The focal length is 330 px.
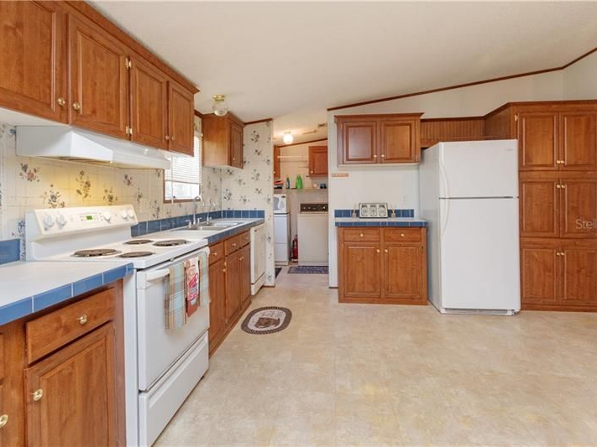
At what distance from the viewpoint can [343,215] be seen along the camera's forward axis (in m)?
4.41

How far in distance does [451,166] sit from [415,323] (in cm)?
162

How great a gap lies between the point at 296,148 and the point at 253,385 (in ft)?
17.7

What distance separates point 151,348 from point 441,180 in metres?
3.04

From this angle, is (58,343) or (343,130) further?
(343,130)

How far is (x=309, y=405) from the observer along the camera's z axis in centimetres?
188

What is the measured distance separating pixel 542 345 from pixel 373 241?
5.74 ft

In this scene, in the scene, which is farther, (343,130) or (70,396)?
(343,130)

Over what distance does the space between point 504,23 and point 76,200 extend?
132 inches

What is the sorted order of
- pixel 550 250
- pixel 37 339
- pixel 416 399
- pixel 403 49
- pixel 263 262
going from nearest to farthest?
pixel 37 339
pixel 416 399
pixel 403 49
pixel 550 250
pixel 263 262

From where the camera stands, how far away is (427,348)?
8.55ft

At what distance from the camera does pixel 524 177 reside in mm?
3415

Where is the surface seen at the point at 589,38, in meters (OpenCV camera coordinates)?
(2.76, -1.76, 3.10)

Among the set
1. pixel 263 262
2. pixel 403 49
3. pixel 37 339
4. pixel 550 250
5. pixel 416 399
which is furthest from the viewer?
pixel 263 262

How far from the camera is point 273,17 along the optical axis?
6.68 feet

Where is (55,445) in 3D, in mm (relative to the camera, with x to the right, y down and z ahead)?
(-807, 740, 1081)

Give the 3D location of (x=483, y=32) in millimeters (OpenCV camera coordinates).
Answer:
(1523, -1578, 2683)

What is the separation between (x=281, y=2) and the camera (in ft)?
6.25

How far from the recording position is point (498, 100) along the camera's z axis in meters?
4.09

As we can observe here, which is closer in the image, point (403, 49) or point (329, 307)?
point (403, 49)

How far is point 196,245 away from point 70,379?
100 cm

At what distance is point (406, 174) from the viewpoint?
4255 millimetres

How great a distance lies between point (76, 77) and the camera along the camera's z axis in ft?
4.87
